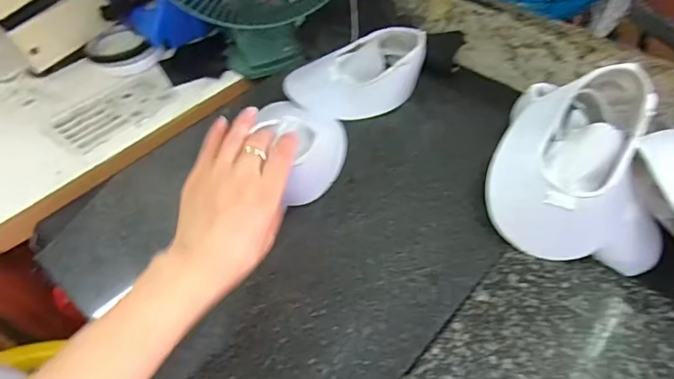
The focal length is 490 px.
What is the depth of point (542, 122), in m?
0.421
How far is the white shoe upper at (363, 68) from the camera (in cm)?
59.4
